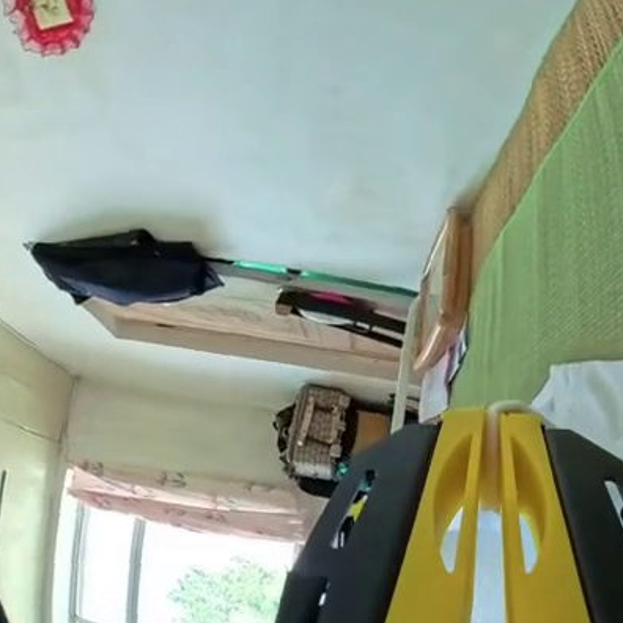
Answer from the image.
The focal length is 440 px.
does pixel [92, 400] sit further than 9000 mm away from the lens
No

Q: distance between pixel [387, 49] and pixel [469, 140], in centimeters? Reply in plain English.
The segment joining pixel [387, 49] and pixel [469, 140] has a length of 33.5 cm.

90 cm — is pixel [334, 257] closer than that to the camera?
No

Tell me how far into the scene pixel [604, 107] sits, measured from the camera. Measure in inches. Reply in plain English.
In camera coordinates, pixel [604, 107] has a depth of 19.6 in.

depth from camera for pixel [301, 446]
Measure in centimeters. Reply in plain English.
From where the picture was taken, pixel [301, 446] is about 306.2 cm away.

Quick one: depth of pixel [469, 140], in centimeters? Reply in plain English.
Relative to the camera, pixel [469, 140] sits at a depth of 112.6 cm.

